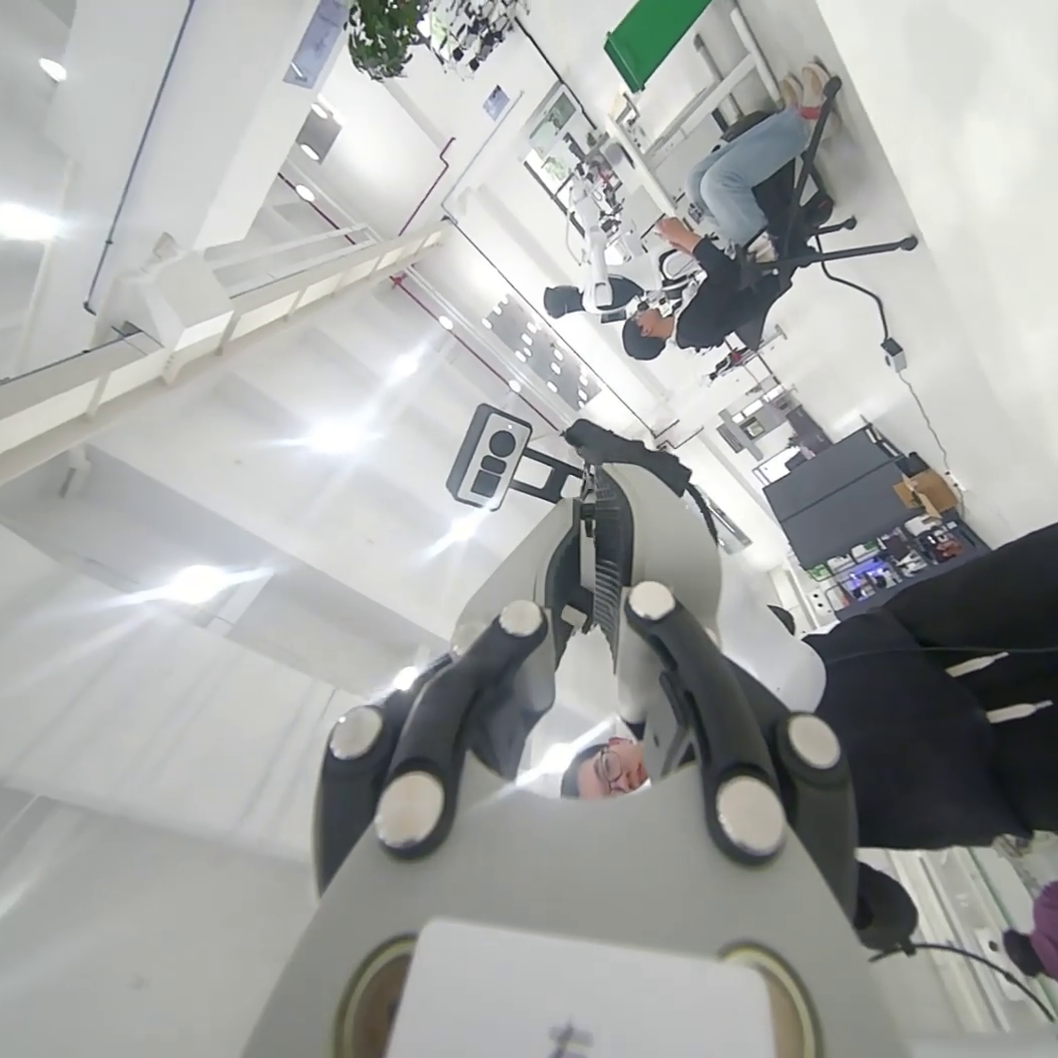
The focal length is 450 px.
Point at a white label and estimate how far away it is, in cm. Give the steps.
Pixel: (481, 993)
Edges: (406, 988), (765, 988)
Apparent span = 765 - 406 = 359 px
True span ~ 3.5 cm
Distance from the camera = focal length * true span / apparent span = 450 * 3.5 / 359 = 4.4 cm
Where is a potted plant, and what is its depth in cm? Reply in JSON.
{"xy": [383, 27], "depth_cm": 381.4}
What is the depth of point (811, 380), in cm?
498.9
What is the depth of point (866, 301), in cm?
267.3
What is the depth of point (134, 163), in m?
3.70
